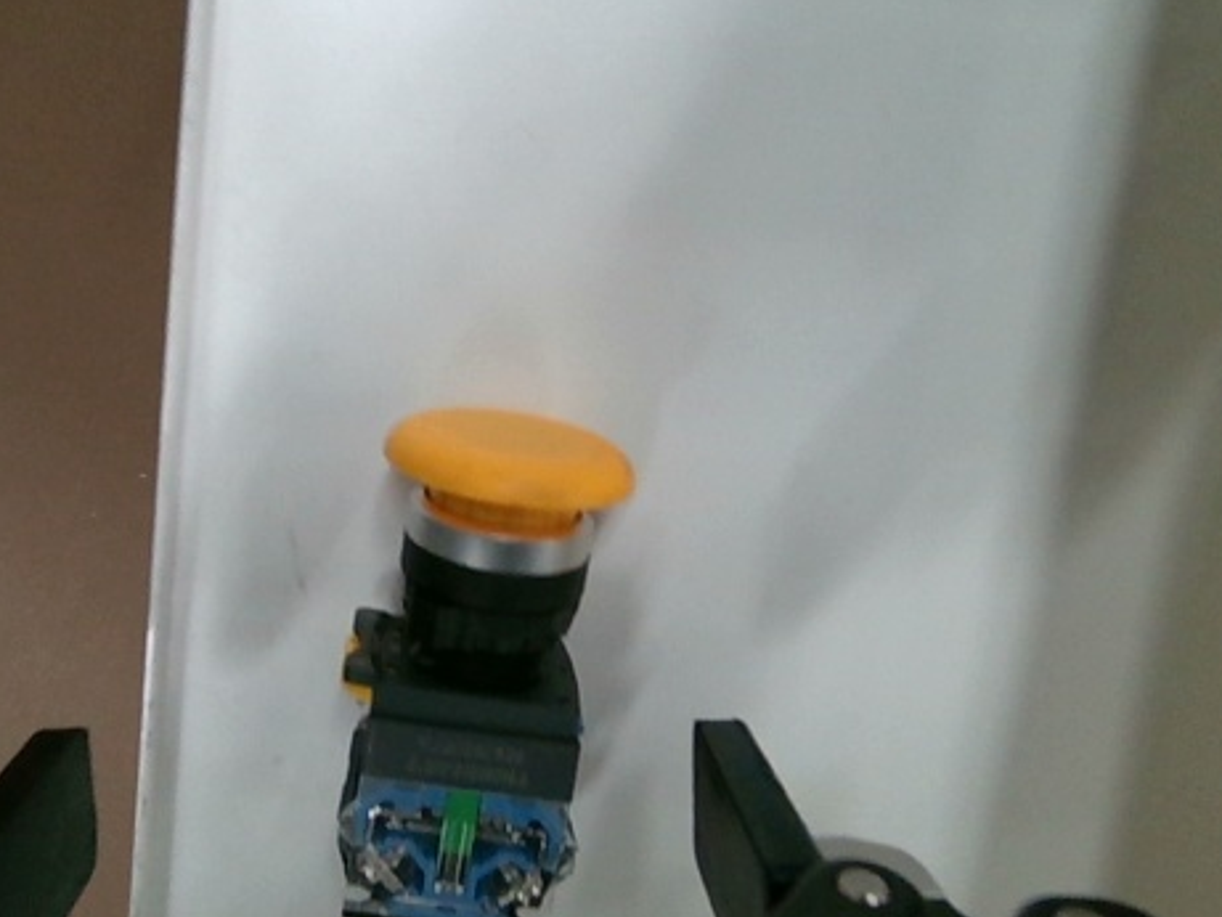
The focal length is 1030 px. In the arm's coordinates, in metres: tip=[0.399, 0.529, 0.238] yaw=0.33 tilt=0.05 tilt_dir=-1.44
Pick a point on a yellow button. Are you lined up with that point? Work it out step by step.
Yellow button: pixel (494, 634)
Going straight down, the gripper lands at: (395, 739)
Offset right in the picture ≈ 0.016 m
Offset up in the picture ≈ 0.017 m
Picture right, in the arm's axes = (cos(yaw), sin(yaw)) = (cos(0.33), sin(0.33)) = (0.946, 0.324)
Picture up, in the arm's axes = (-sin(yaw), cos(yaw)) = (-0.324, 0.946)
Move = offset right × picture right + offset up × picture up = 0.016 × (0.946, 0.324) + 0.017 × (-0.324, 0.946) = (0.010, 0.021) m
Goal = tip + move = (0.399, 0.529) + (0.010, 0.021) = (0.409, 0.550) m
Distance to move = √(0.010² + 0.021²) = 0.023 m
Lined up (within 0.02 m)? 0.023 ≥ 0.02, so no
